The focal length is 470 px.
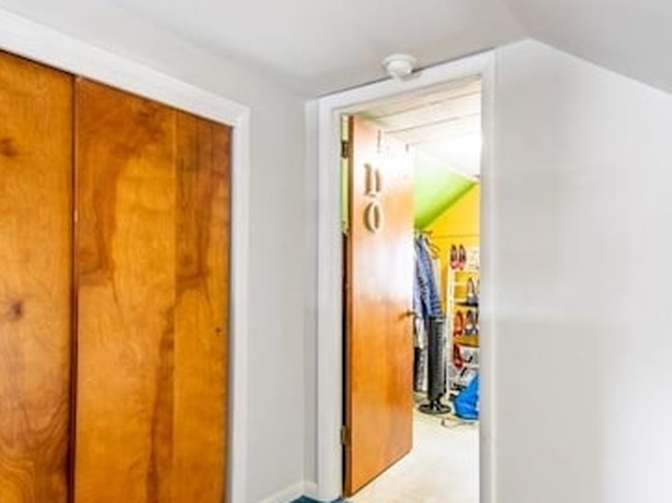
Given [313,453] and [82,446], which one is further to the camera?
[313,453]

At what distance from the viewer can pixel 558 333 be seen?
174cm

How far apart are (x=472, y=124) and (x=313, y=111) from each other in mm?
1122

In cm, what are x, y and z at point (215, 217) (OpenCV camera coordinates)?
(-52, -15, 211)

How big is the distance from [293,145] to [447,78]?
0.83m

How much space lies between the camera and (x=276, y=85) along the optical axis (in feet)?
7.77

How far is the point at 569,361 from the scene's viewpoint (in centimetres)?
171

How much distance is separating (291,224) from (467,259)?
288 cm

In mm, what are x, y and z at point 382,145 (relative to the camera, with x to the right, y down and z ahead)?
(280, -621, 2804)

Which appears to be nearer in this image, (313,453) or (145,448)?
(145,448)

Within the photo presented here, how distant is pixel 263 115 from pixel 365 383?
1.49 meters

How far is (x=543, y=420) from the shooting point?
1.75 metres

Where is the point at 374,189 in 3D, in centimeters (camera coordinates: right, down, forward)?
(23, -35, 271)

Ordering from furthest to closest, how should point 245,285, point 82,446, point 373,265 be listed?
point 373,265, point 245,285, point 82,446

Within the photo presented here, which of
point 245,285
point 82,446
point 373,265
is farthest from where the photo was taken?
point 373,265

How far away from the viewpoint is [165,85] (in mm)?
1890

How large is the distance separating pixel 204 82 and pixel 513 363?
67.2 inches

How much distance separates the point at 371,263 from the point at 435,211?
230 cm

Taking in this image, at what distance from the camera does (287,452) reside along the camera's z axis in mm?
2386

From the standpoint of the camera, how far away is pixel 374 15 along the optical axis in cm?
171

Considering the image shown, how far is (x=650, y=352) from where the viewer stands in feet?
5.11

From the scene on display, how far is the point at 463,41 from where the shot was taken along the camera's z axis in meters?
1.88

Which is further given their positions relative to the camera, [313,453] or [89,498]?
[313,453]
